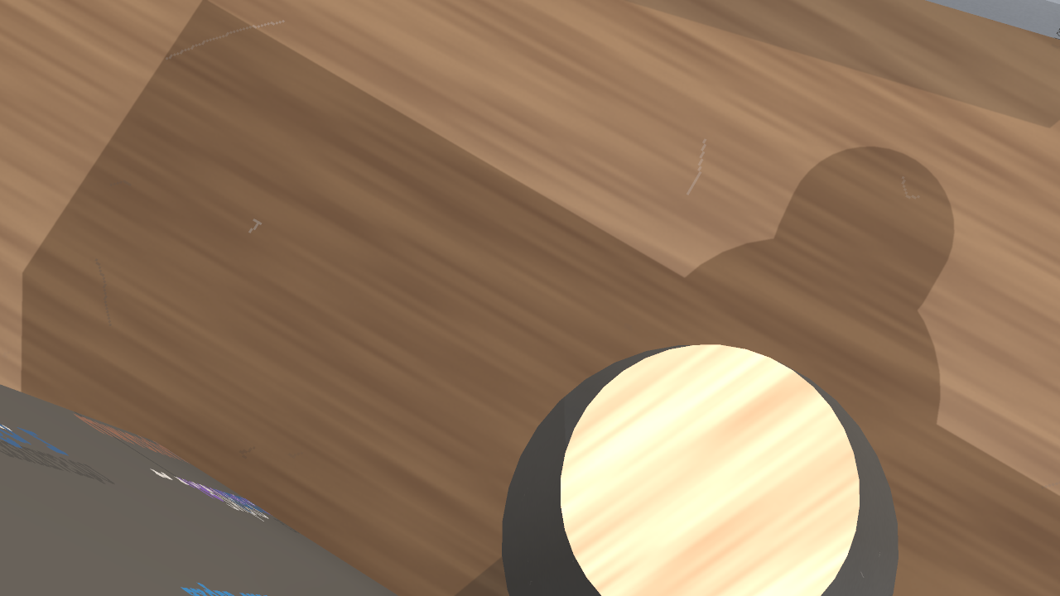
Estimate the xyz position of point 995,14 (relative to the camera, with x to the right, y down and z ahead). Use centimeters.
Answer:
(11.0, -6.7, 42.0)

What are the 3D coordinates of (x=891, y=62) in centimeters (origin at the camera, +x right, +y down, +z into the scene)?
(8.6, -5.6, 42.4)

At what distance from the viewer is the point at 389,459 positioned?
416 millimetres

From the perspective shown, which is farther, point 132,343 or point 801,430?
point 132,343

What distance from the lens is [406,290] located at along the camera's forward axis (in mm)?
423

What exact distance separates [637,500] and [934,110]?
264 millimetres

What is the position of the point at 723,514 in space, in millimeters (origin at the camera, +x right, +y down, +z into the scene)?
(19, 22, 179)

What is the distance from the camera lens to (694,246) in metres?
0.42

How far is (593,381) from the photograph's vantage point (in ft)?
0.89

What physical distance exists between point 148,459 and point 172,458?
4.4 centimetres

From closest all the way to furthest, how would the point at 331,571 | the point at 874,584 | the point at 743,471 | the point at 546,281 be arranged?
the point at 743,471
the point at 874,584
the point at 331,571
the point at 546,281

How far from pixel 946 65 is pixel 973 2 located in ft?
0.05

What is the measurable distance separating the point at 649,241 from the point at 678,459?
243 mm

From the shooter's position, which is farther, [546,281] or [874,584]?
[546,281]

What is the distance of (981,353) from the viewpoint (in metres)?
0.41

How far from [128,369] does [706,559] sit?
0.892 feet

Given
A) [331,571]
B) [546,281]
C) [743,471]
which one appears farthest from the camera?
[546,281]

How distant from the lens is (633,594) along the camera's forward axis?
17.8 centimetres

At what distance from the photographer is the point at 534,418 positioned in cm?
41.5

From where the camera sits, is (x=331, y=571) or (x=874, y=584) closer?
(x=874, y=584)

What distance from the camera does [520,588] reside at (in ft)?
0.87

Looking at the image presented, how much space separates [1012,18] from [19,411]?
248mm

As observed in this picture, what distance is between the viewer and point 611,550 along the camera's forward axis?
0.587 ft
